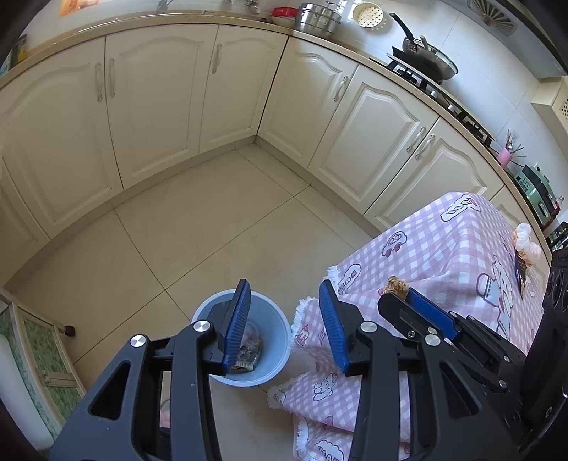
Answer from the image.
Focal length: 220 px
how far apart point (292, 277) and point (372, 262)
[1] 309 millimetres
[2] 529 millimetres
[2]
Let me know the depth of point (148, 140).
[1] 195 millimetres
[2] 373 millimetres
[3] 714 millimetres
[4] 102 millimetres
[3]
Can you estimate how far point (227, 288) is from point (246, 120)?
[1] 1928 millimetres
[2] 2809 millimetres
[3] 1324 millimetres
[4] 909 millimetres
[4]
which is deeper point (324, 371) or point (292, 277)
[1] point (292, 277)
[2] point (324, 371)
[1]
